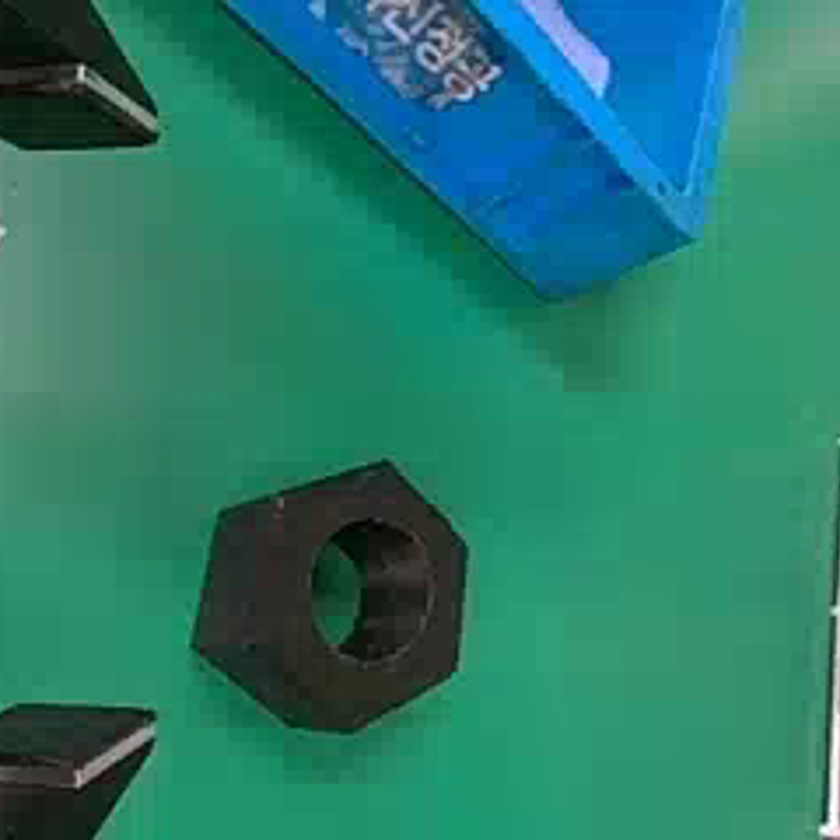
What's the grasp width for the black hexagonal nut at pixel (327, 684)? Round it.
0.10 m
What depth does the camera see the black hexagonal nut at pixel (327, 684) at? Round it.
0.25 m
